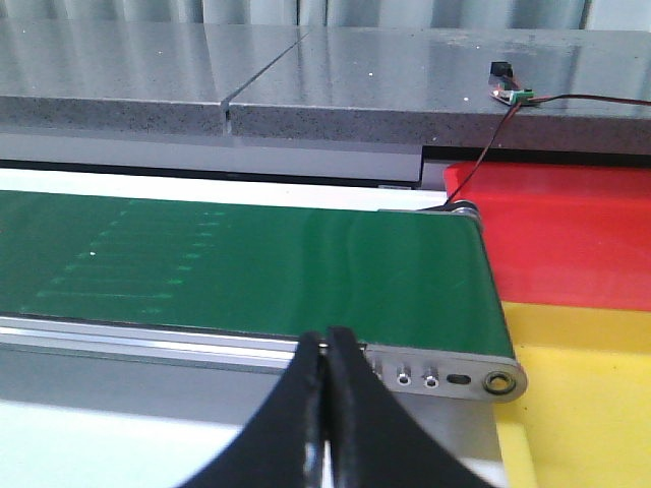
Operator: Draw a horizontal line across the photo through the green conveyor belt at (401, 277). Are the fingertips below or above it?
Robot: below
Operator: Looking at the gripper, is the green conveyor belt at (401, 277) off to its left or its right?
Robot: right
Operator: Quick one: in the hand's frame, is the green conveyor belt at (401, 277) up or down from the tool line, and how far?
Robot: down 6.5 cm
